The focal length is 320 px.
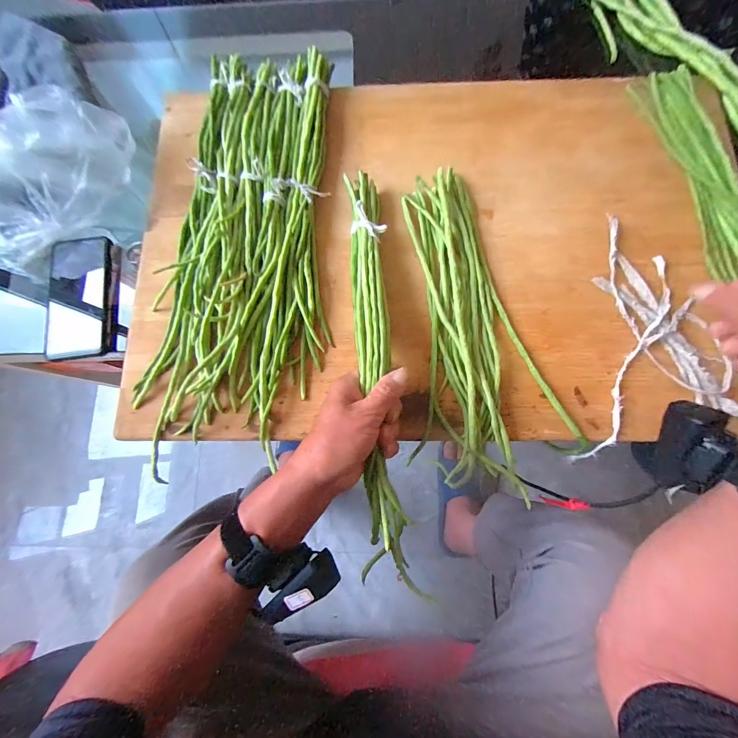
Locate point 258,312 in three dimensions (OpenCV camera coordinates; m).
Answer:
(-0.131, -0.066, 0.381)

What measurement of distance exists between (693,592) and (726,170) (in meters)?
0.478

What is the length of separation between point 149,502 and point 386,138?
35.92 inches

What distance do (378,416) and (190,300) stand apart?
0.279 meters

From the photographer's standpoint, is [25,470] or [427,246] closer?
[427,246]

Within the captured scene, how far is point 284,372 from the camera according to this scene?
387 millimetres

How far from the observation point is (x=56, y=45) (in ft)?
1.655

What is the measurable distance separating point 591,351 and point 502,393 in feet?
0.387

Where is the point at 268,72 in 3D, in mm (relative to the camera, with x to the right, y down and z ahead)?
(-139, -409, 444)

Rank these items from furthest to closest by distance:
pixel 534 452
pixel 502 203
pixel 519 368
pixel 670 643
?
pixel 534 452 > pixel 502 203 > pixel 519 368 > pixel 670 643

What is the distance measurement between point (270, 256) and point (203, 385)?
17.1 centimetres

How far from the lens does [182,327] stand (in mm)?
389

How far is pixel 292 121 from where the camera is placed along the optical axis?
1.410ft

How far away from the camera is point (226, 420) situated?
38.1 cm

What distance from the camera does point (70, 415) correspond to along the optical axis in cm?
90.3

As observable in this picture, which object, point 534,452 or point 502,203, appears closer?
point 502,203

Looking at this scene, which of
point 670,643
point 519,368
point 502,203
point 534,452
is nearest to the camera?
point 670,643

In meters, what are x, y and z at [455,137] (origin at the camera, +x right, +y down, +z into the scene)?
(0.116, -0.312, 0.433)

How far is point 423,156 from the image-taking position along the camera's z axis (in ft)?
1.418

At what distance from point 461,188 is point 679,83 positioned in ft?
1.075

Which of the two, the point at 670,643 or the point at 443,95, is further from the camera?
the point at 443,95

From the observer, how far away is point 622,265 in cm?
39.2

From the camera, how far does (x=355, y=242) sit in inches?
15.49
